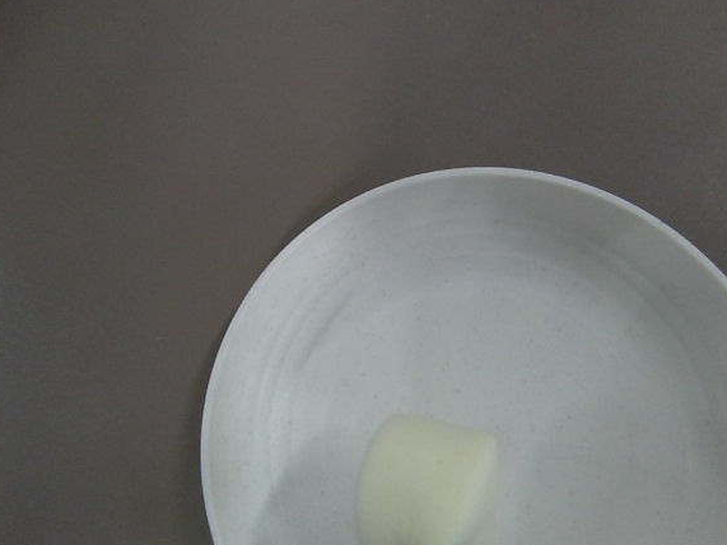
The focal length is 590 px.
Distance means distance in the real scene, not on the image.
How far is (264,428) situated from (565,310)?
4.84 inches

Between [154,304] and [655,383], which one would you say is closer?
[655,383]

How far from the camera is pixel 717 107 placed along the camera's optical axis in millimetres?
222

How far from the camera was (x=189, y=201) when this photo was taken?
0.858 feet

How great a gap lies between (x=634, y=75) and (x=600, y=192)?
0.064 meters

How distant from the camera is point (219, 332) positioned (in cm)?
25.0

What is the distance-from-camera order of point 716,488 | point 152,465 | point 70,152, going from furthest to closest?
point 70,152 > point 152,465 > point 716,488

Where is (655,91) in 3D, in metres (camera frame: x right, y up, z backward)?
(0.111, 0.069, -0.227)

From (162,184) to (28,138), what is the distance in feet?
0.257

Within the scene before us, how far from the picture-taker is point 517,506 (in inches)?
8.40

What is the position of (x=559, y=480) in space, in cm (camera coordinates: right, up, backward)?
(7.0, -7.5, -21.2)

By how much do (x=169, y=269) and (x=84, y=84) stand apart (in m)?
0.104

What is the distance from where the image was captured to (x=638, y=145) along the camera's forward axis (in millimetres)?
226

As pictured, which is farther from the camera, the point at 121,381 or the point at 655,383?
the point at 121,381

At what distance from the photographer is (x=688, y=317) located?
0.199m

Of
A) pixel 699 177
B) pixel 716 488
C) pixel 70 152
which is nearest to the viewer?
pixel 716 488

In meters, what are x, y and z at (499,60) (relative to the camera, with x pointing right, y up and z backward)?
(0.055, 0.086, -0.241)

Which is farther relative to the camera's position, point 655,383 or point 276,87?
point 276,87

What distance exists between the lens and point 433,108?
0.802ft

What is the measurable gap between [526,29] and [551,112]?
0.121 feet

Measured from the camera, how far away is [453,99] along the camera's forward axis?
9.57 inches

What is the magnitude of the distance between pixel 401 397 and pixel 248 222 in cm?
9.9

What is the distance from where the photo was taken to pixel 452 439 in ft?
0.638
